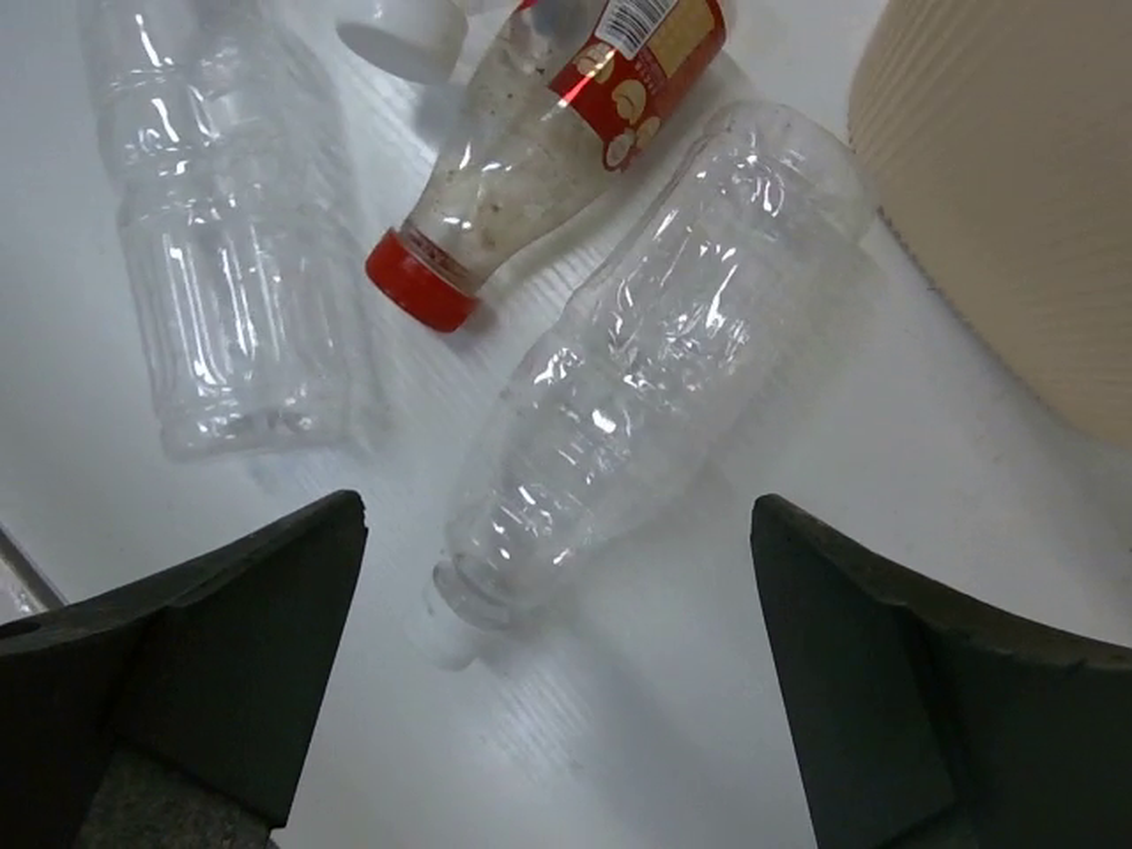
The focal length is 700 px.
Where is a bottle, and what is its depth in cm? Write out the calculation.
Pixel: (665, 345)
Edges: (425, 652), (832, 137)
Apparent size = sqrt((832 - 425)^2 + (652 - 137)^2) = 656 px
True size: about 21.4 cm
Distance from the camera = focal length * true size / apparent size = 700 * 21.4 / 656 = 22.8 cm
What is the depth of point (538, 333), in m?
0.265
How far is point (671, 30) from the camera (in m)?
0.213
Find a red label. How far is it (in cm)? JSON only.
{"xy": [650, 48], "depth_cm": 21.3}
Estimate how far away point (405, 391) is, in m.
0.271
